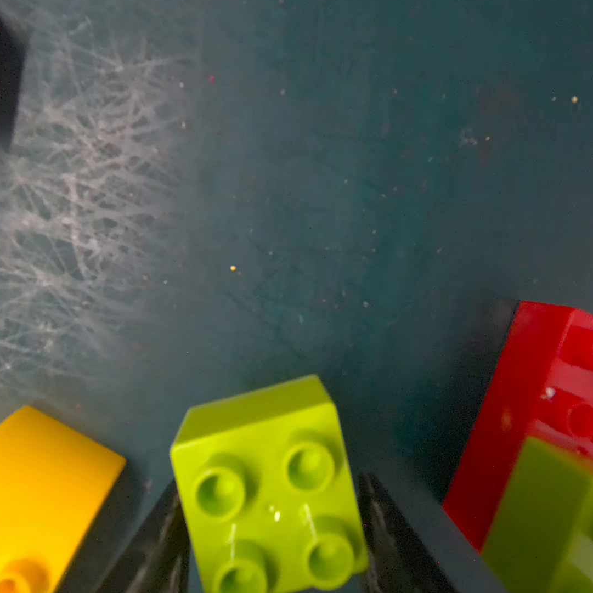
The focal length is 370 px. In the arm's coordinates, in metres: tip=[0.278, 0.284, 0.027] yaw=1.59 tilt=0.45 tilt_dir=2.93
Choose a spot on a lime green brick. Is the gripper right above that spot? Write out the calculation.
Lime green brick: at (266, 513)
Where the gripper would land: (266, 499)
Offset right in the image ≈ -0.003 m
Offset up in the image ≈ 0.009 m (measured parallel to the ground, though from here the point appears below the landing spot)
Image right, in the arm's axes = (cos(yaw), sin(yaw)) = (cos(1.59), sin(1.59)) = (-0.019, 1.000)
Image up, in the arm's axes = (-sin(yaw), cos(yaw)) = (-1.000, -0.019)
Move = offset right × image right + offset up × image up = -0.003 × (-0.019, 1.000) + 0.009 × (-1.000, -0.019) = (-0.009, -0.003) m
New position = tip + move = (0.278, 0.284) + (-0.009, -0.003) = (0.269, 0.281) m
Distance to move = √((-0.009)² + (-0.003)²) = 0.009 m
Lined up (within 0.02 m)? 0.009 < 0.02, so yes
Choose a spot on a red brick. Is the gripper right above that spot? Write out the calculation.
Red brick: at (555, 386)
Where the gripper would land: (266, 499)
Offset right in the image ≈ 0.074 m
Offset up in the image ≈ 0.028 m
Image right, in the arm's axes = (cos(yaw), sin(yaw)) = (cos(1.59), sin(1.59)) = (-0.019, 1.000)
Image up, in the arm's axes = (-sin(yaw), cos(yaw)) = (-1.000, -0.019)
Move = offset right × image right + offset up × image up = 0.074 × (-0.019, 1.000) + 0.028 × (-1.000, -0.019) = (-0.029, 0.073) m
New position = tip + move = (0.278, 0.284) + (-0.029, 0.073) = (0.249, 0.357) m
Distance to move = √((-0.029)² + 0.073²) = 0.079 m
Lined up (within 0.02 m)? 0.079 ≥ 0.02, so no
